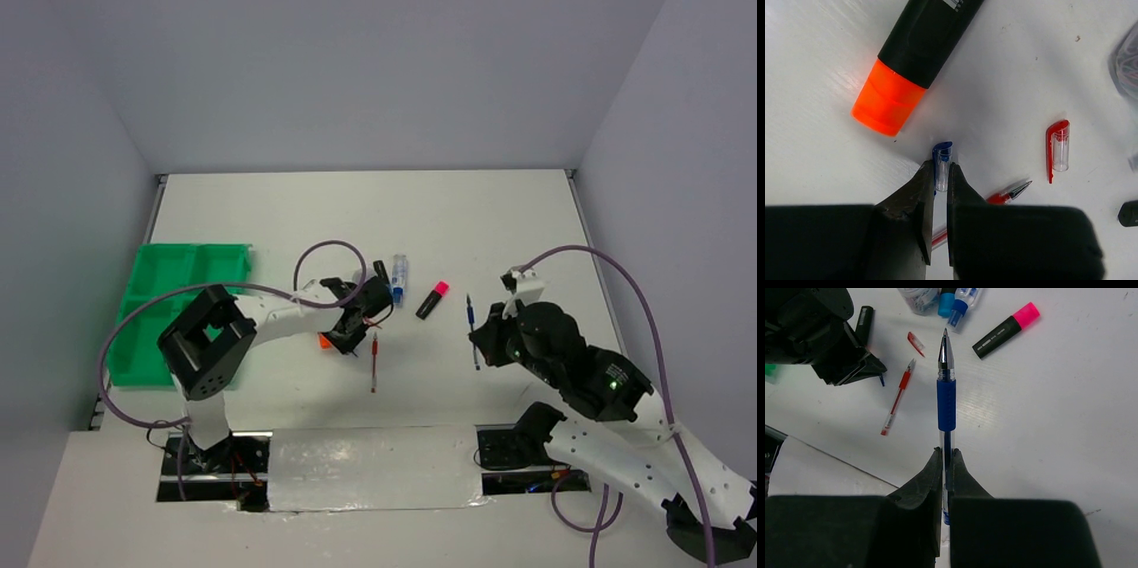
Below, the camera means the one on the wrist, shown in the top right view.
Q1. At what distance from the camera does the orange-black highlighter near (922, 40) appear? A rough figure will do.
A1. approximately 10 cm

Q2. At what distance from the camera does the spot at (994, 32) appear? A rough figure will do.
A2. approximately 11 cm

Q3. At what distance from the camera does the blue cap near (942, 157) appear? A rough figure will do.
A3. approximately 14 cm

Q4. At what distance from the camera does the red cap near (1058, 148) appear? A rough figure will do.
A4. approximately 15 cm

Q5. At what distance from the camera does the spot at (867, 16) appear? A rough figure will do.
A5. approximately 10 cm

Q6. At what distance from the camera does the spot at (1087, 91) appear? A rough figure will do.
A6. approximately 13 cm

